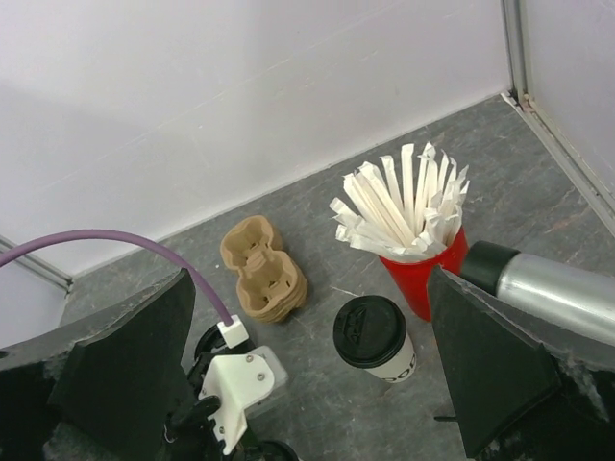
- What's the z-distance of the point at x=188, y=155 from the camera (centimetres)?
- Close to 87.0 centimetres.
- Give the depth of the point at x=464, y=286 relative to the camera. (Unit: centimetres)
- Its depth is about 12.1 centimetres.
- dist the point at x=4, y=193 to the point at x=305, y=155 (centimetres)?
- approx 66.5 centimetres
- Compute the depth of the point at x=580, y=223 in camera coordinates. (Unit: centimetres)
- Around 56.2 centimetres.
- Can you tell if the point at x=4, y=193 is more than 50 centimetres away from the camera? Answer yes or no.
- Yes.
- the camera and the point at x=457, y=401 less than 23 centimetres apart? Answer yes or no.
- Yes.
